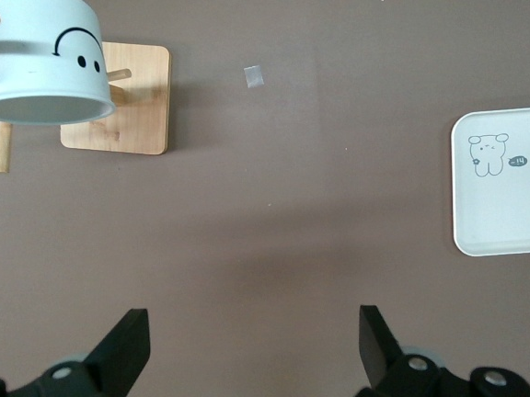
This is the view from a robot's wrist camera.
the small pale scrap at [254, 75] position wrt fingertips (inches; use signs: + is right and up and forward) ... [-1.1, 7.3, 15.0]
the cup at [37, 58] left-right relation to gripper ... left
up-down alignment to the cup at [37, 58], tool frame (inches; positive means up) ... 5.5
